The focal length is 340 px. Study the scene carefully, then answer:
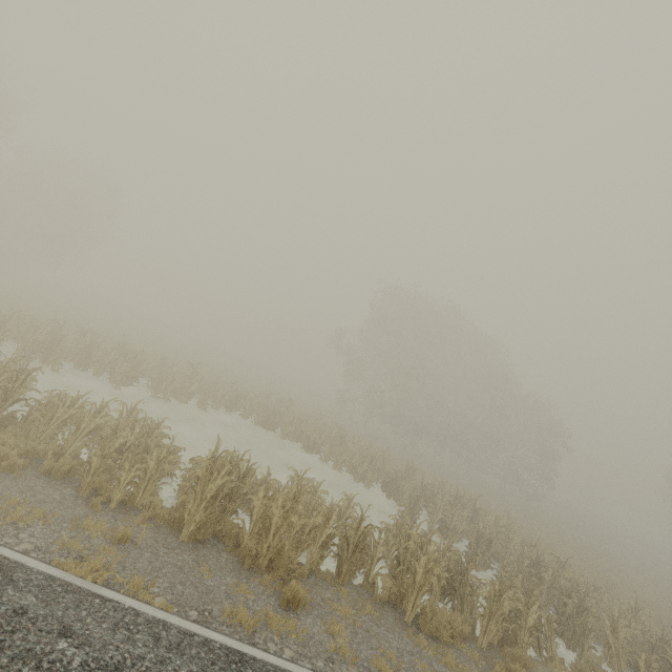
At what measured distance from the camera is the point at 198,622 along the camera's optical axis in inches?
218

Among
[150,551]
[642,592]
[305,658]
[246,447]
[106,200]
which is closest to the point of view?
[305,658]

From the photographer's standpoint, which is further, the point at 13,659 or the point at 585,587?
the point at 585,587

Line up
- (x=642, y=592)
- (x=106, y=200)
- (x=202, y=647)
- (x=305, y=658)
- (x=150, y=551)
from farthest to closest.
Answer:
1. (x=106, y=200)
2. (x=642, y=592)
3. (x=150, y=551)
4. (x=305, y=658)
5. (x=202, y=647)

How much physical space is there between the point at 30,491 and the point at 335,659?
6.75 meters

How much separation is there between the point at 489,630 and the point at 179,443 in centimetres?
1258

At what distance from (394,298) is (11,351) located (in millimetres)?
30069

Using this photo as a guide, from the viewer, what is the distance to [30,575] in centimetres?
490

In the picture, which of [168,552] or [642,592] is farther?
[642,592]

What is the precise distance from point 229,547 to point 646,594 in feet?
83.9

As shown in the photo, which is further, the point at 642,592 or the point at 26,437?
the point at 642,592

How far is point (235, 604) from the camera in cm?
627

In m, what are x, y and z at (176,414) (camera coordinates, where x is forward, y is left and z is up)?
(18.00, 8.52, -4.19)

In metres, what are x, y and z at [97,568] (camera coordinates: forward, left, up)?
(5.62, 4.00, -3.89)

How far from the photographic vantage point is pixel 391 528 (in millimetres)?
11500

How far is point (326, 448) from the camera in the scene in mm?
19734

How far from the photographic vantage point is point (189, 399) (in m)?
18.6

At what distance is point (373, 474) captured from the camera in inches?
725
